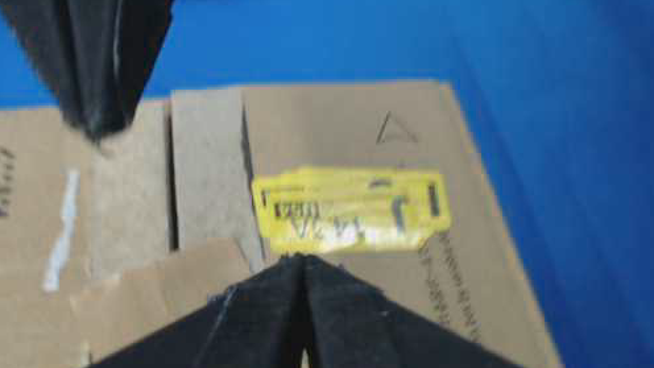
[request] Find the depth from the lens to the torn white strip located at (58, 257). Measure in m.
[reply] Somewhere near 0.248 m.
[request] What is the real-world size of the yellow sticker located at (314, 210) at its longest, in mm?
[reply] Looks like 60 mm.
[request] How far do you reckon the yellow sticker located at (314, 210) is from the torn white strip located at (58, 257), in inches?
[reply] That's roughly 3.0 in.
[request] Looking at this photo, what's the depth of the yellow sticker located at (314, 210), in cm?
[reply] 26.1 cm or so.
